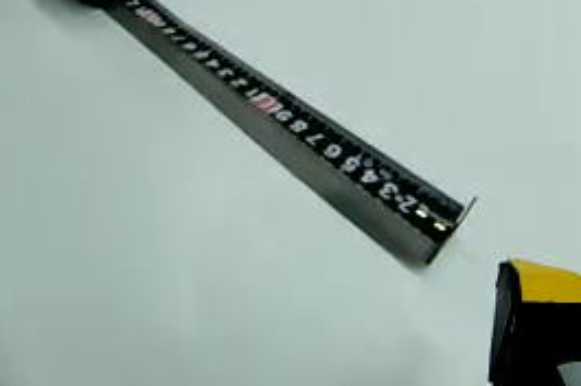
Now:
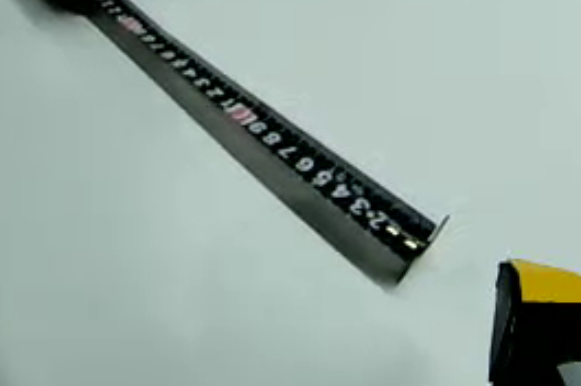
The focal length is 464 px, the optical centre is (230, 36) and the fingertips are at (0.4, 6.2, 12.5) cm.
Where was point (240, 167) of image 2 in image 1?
[266, 156]
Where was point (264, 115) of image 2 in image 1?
[289, 103]
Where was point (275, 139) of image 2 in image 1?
[301, 127]
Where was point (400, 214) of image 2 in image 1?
[428, 197]
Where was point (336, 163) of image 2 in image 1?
[363, 149]
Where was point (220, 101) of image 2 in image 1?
[244, 91]
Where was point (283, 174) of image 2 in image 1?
[312, 161]
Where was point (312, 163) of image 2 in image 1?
[339, 149]
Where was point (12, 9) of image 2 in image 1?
[25, 4]
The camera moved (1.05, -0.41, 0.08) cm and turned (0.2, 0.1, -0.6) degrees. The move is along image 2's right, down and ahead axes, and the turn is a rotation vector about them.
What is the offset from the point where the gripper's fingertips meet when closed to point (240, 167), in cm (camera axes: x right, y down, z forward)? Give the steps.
Match in image 1: (266, 156)
Lens distortion: small
Corrected for the turn = (266, 156) rotated by (-0.2, -0.1, 0.6) degrees = (264, 158)
Parallax in x = 264 - 240 = 24 px
Pixels from centre = 264 - 230 = 34 px
Depth = (focal length · move right - pixels from centre · move ahead) / parallax = (464 · 1.05 - 34 · 0.08) / 24 = (487.2 - 2.72) / 24 = 484.48 / 24 = 20.2 cm
Right of the camera ≈ 0.4 cm
Down from the camera ≈ 5.9 cm
Offset = (right, down, depth) - fingertips = (0.4, 5.9, 20.2) - (0.4, 6.2, 12.5) = (0.0, -0.3, 7.7) cm
Would the fingertips close on that exact spot? no
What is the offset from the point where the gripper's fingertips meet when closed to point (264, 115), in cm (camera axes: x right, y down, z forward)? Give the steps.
Match in image 1: (289, 103)
Lens distortion: small
Corrected for the turn = (289, 103) rotated by (-0.2, -0.1, 0.6) degrees = (287, 105)
Parallax in x = 287 - 264 = 23 px
Pixels from centre = 287 - 230 = 57 px
Depth = (focal length · move right - pixels from centre · move ahead) / parallax = (464 · 1.05 - 57 · 0.08) / 23 = (487.2 - 4.56) / 23 = 482.64 / 23 = 21.0 cm
Right of the camera = (x - centre x) · depth / focal length = (264 - 230) · 21.0 / 464 = 1.5 cm
Down from the camera = (y - centre y) · depth / focal length = (115 - 36) · 21.0 / 464 = 3.6 cm
Offset = (right, down, depth) - fingertips = (1.5, 3.6, 21.0) - (0.4, 6.2, 12.5) = (1.1, -2.6, 8.5) cm
Would the fingertips close on that exact spot? no
